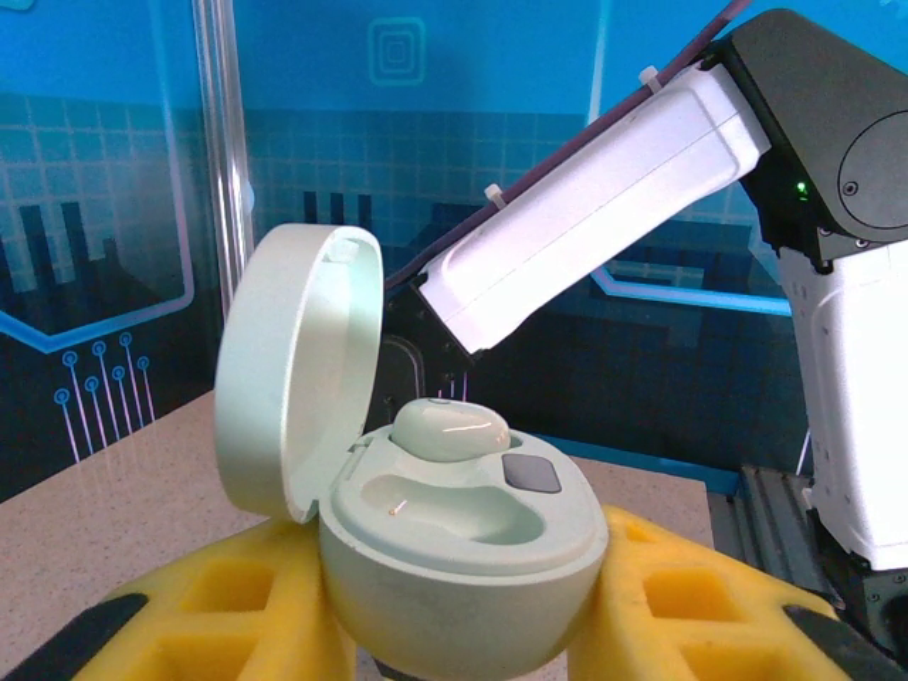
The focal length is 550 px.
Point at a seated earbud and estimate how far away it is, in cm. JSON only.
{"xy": [451, 429], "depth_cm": 9.2}
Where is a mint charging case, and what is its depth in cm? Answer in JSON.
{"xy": [468, 554], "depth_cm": 5.9}
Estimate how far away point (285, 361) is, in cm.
5.5
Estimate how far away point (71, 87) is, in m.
0.580
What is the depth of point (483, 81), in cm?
64.8
